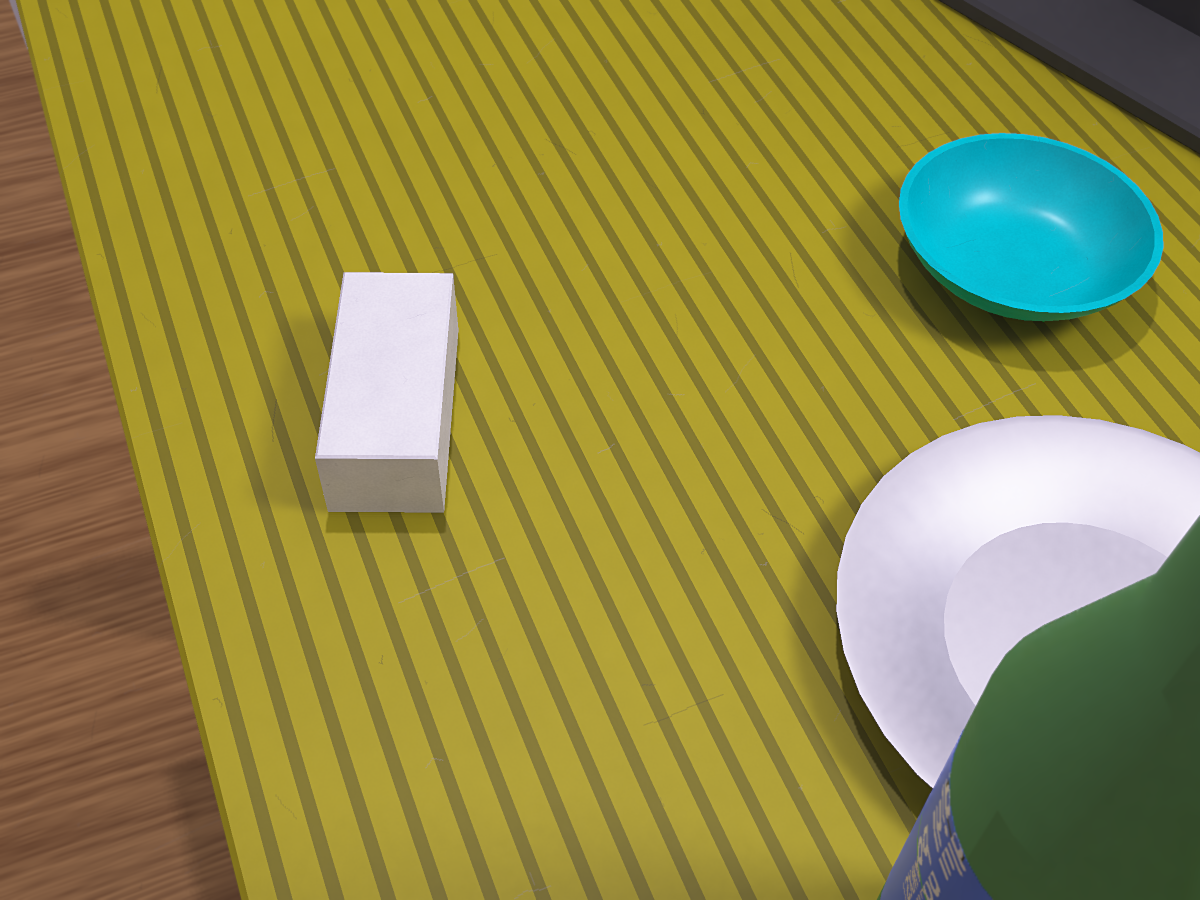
- Out of the bowl located at (1029,226) and the box located at (389,394), which one is the farther away?
- the bowl
- Estimate how far the box located at (389,394) lies from the bowl located at (1029,226) in the physical scene.
- approx. 25.3 cm
- need distance the point at (1033,859) to the point at (987,606)
- approx. 19.2 cm
- How much distance separates the camera from the point at (1036,498)?
- approx. 42.9 cm
- Out of the point at (1033,859) and the point at (1083,74), which is closer in?
- the point at (1033,859)
- Estimate, in the real 3D scene, the distance from the point at (1036,498) to the point at (1083,74).
- approx. 22.7 cm
- For the point at (153,763) and the point at (1095,898), which is farther from the camera?
- the point at (153,763)
